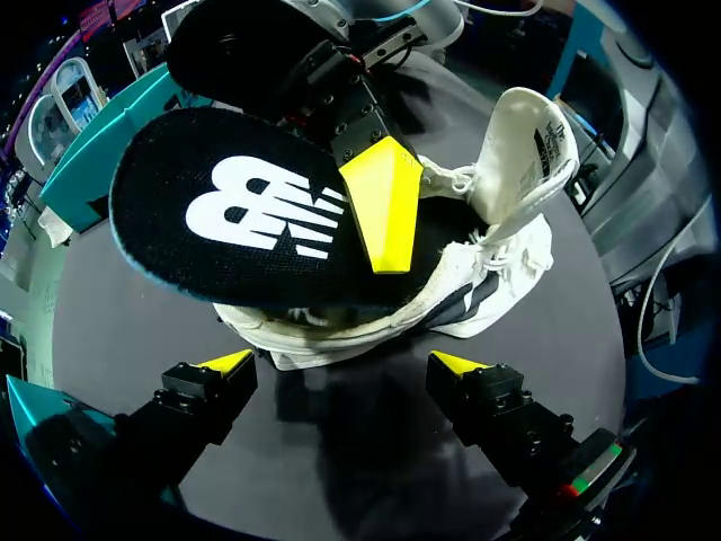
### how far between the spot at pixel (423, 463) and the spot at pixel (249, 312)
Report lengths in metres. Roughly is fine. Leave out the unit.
0.18

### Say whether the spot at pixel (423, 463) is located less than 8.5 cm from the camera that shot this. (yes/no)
No.

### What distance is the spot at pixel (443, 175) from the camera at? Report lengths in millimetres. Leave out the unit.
118

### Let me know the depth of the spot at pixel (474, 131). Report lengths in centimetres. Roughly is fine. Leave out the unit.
32

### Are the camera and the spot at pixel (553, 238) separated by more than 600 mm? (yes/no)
No.

